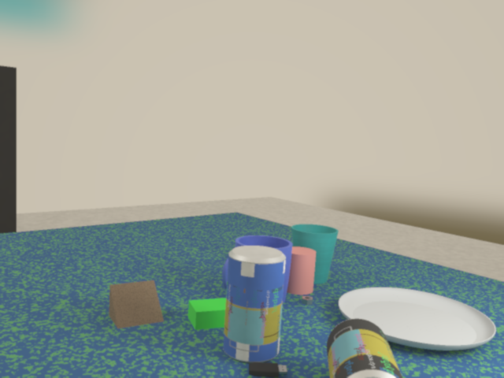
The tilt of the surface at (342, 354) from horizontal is 45 degrees.
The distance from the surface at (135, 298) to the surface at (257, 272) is 212 mm.
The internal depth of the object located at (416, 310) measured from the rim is 15 mm.
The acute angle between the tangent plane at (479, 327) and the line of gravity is 66 degrees.
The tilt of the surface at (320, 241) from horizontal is 82 degrees.
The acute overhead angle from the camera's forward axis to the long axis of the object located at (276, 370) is 87 degrees.
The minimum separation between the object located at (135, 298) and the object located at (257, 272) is 105 mm.
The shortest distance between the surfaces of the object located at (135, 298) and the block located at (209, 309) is 34 mm.
